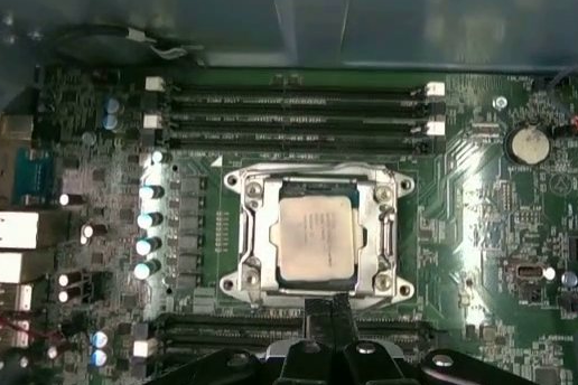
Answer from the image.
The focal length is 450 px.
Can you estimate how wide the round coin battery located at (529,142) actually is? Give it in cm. 2.2
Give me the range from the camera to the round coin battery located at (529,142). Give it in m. 0.236
